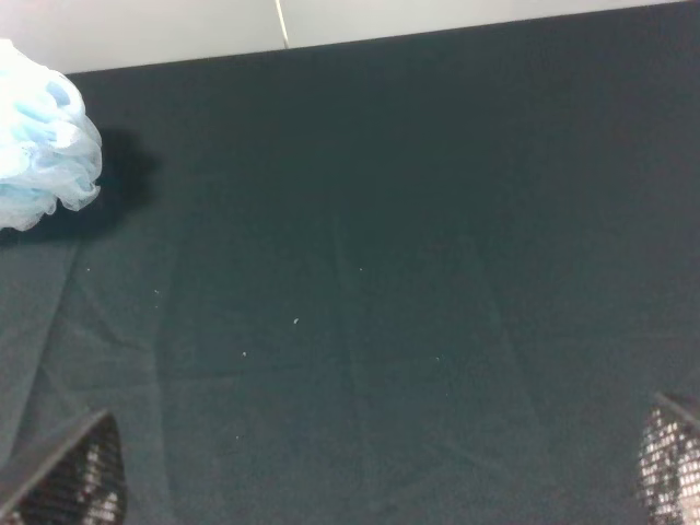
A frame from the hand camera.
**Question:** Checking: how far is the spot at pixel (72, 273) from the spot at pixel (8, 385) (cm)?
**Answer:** 9.3cm

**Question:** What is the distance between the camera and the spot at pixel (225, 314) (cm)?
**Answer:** 45.6cm

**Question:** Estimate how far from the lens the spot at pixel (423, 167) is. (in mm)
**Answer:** 530mm

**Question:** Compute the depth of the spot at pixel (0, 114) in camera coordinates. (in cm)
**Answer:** 47.2cm

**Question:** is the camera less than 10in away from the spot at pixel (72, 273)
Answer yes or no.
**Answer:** No

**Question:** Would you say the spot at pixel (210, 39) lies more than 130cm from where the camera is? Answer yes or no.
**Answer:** No

